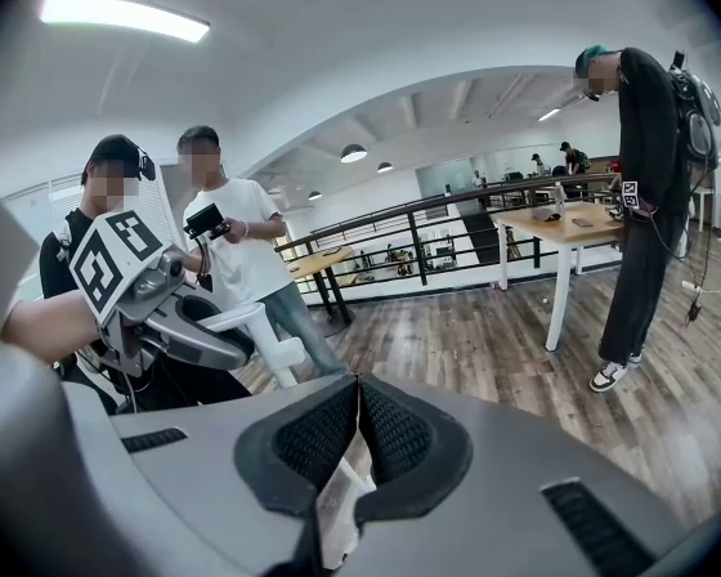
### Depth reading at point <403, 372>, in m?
1.29 m.

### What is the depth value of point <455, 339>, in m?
1.41 m.

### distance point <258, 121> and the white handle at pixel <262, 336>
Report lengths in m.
3.07 m.

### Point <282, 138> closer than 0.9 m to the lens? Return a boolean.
False

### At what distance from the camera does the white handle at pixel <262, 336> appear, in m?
0.18 m.

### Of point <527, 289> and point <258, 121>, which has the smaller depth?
Point <527, 289>.

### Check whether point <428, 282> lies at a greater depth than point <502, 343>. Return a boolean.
True

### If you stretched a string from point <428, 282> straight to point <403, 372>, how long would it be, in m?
1.24 m.

